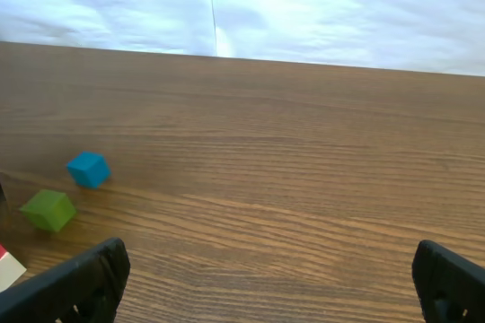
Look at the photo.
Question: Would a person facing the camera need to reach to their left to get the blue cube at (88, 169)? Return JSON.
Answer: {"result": "no"}

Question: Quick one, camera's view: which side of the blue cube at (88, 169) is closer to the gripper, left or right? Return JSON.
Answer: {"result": "right"}

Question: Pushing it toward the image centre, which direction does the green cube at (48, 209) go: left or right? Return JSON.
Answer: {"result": "right"}

